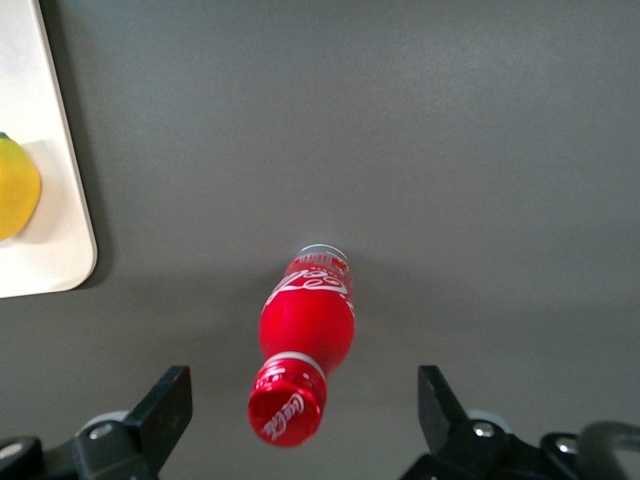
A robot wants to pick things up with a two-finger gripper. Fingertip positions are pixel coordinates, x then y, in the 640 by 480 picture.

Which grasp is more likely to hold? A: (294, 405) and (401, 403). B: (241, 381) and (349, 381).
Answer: B

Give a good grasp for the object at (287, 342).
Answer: [[237, 339], [358, 359]]

